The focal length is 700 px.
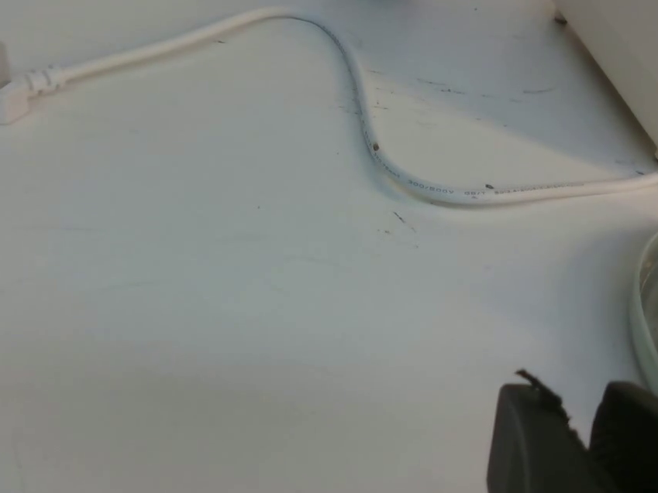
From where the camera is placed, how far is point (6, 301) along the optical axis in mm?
221

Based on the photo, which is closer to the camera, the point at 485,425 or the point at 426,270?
the point at 485,425

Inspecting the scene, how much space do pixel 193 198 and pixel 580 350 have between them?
16.6cm

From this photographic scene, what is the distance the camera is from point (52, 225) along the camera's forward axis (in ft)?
0.82

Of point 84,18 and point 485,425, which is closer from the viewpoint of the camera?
point 485,425

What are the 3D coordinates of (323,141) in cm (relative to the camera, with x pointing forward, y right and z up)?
(33.6, -0.3, 5.1)

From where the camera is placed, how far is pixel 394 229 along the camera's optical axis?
0.30 meters

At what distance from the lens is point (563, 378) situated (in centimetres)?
26.9

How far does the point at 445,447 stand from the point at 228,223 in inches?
4.62

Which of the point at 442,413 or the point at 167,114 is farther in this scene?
the point at 167,114

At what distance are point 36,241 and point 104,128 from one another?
0.238 feet

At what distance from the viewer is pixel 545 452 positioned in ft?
0.31

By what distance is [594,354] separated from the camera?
28.4 centimetres

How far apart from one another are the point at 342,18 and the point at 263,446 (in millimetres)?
305

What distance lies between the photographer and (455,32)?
1.541 ft

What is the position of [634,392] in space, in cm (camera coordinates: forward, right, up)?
(11.2, 4.8, -2.3)

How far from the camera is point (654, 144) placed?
431 mm

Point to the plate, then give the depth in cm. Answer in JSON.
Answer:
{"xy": [656, 301], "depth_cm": 30.1}
